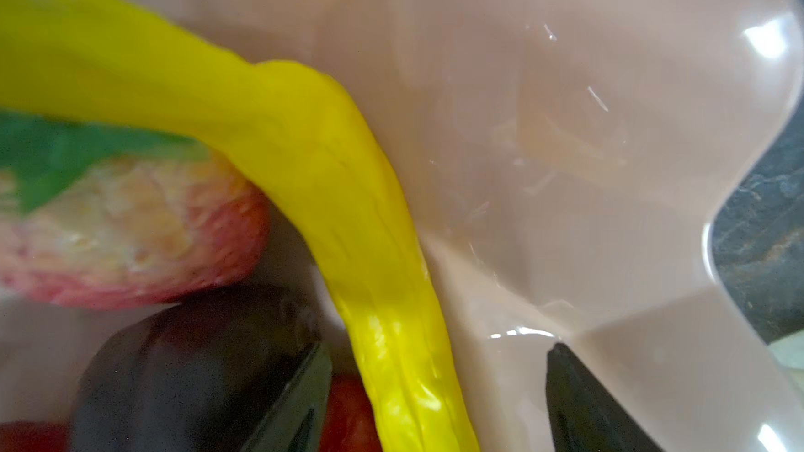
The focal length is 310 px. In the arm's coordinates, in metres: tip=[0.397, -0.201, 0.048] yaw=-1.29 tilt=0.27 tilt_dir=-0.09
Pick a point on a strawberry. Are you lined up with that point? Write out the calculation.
Strawberry: pixel (131, 231)
Spot straight below the gripper: (428, 355)
Offset right in the picture ≈ -0.068 m
Offset up in the picture ≈ 0.047 m
Picture right, in the arm's axes = (cos(yaw), sin(yaw)) = (cos(-1.29), sin(-1.29)) = (0.277, -0.961)
Picture up, in the arm's axes = (-sin(yaw), cos(yaw)) = (0.961, 0.277)
Move = offset right × picture right + offset up × picture up = -0.068 × (0.277, -0.961) + 0.047 × (0.961, 0.277) = (0.026, 0.078) m
Target = tip + move = (0.397, -0.201) + (0.026, 0.078) = (0.423, -0.123) m
Distance to move = √(0.026² + 0.078²) = 0.082 m
Lined up (within 0.02 m)? 0.082 ≥ 0.02, so no
